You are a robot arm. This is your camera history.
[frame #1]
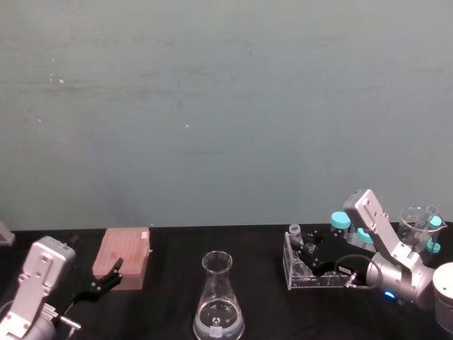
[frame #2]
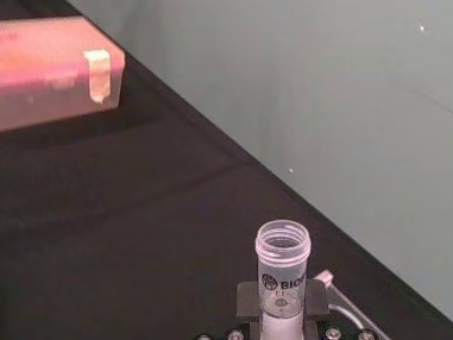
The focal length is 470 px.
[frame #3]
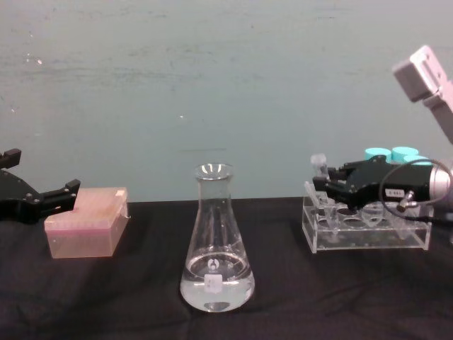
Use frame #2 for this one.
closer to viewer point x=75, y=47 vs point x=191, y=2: Point x=75, y=47.
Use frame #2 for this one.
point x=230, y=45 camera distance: 90 centimetres.
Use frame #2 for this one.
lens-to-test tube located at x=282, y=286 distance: 15 centimetres.
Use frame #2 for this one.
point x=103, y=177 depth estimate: 36 centimetres.
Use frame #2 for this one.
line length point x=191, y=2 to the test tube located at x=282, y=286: 89 centimetres.
